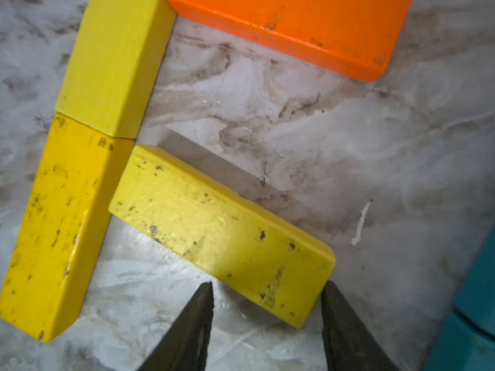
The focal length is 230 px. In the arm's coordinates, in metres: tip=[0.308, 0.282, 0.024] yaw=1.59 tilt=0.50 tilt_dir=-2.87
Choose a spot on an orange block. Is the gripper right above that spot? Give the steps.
Orange block: pixel (314, 9)
Going straight down, the gripper lands at: (269, 295)
Gap right in the image ≈ 0.017 m
Gap up in the image ≈ 0.104 m
Image right, in the arm's axes = (cos(yaw), sin(yaw)) = (cos(1.59), sin(1.59)) = (-0.019, 1.000)
Image up, in the arm's axes = (-sin(yaw), cos(yaw)) = (-1.000, -0.019)
Move = gap right × image right + gap up × image up = 0.017 × (-0.019, 1.000) + 0.104 × (-1.000, -0.019) = (-0.104, 0.015) m
New position = tip + move = (0.308, 0.282) + (-0.104, 0.015) = (0.204, 0.297) m
Length of the move = √((-0.104)² + 0.015²) = 0.105 m
Lined up (within 0.02 m)? 0.105 ≥ 0.02, so no
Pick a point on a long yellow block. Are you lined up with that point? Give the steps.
Long yellow block: pixel (130, 16)
Going straight down, the gripper lands at: (269, 295)
Gap right in the image ≈ -0.055 m
Gap up in the image ≈ 0.104 m
Image right, in the arm's axes = (cos(yaw), sin(yaw)) = (cos(1.59), sin(1.59)) = (-0.019, 1.000)
Image up, in the arm's axes = (-sin(yaw), cos(yaw)) = (-1.000, -0.019)
Move = gap right × image right + gap up × image up = -0.055 × (-0.019, 1.000) + 0.104 × (-1.000, -0.019) = (-0.103, -0.057) m
New position = tip + move = (0.308, 0.282) + (-0.103, -0.057) = (0.205, 0.225) m
Length of the move = √((-0.103)² + (-0.057)²) = 0.118 m
Lined up (within 0.02 m)? 0.118 ≥ 0.02, so no
